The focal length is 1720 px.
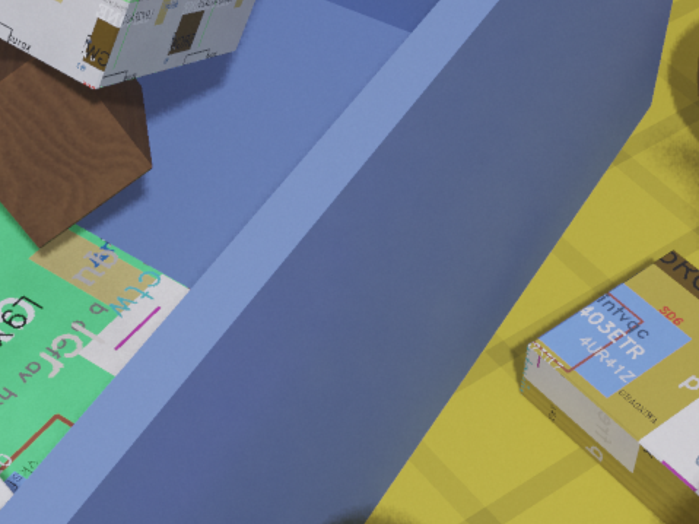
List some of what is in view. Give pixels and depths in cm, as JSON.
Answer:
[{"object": "box", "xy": [685, 396], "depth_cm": 55.7}]

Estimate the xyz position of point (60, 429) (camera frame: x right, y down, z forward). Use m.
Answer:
(-0.093, 0.054, 0.551)

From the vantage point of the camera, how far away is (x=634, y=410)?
55.2 centimetres

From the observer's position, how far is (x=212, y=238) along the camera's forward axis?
63.1cm

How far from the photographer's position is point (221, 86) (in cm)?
68.8

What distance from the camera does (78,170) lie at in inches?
21.89

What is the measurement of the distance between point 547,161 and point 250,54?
170 millimetres

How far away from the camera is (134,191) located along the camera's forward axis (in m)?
0.647

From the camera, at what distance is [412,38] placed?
0.453 metres

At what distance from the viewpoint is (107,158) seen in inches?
21.89

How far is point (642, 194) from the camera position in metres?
0.656

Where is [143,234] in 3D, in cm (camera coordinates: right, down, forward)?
(-7.6, -1.0, 63.2)

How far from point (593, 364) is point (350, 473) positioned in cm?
9.7
